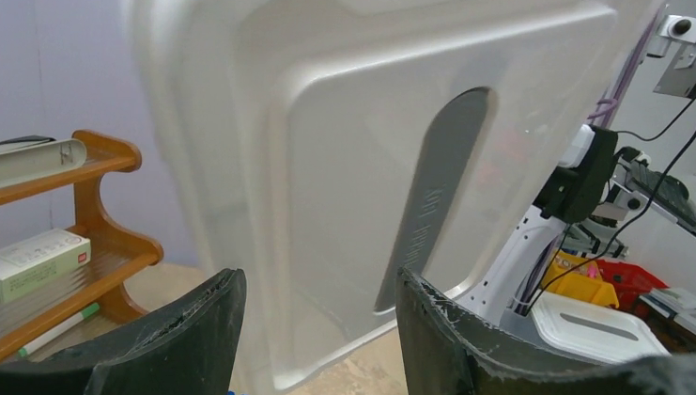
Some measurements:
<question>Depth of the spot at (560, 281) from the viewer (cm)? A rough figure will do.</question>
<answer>I'd say 100 cm.</answer>
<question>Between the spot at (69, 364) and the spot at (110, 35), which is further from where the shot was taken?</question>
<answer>My answer is the spot at (110, 35).</answer>
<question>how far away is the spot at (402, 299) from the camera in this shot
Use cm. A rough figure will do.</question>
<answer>The depth is 13 cm.</answer>
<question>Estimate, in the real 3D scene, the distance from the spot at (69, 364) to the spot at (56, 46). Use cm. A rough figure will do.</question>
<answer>That's roughly 84 cm.</answer>
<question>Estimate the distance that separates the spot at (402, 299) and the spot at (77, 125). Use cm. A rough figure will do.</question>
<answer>Close to 82 cm.</answer>
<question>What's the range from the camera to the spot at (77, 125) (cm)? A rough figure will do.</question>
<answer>Somewhere near 74 cm.</answer>
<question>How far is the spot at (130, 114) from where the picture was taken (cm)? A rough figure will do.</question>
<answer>The depth is 74 cm.</answer>
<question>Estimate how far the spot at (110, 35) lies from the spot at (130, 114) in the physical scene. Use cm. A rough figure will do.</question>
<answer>Best guess: 14 cm.</answer>
